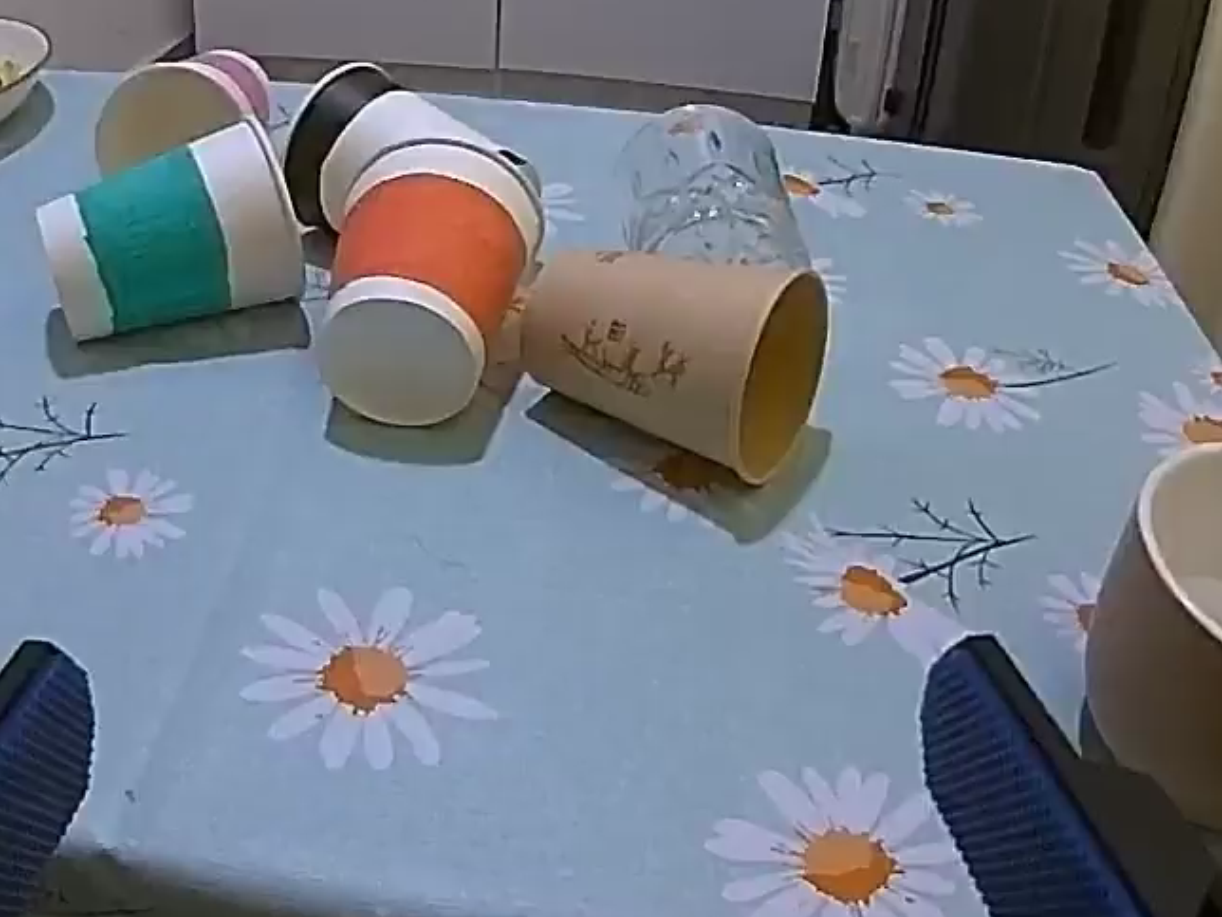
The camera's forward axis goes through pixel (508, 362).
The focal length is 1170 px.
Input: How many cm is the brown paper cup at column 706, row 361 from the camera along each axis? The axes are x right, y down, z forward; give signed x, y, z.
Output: 6.3, 0.3, 34.6
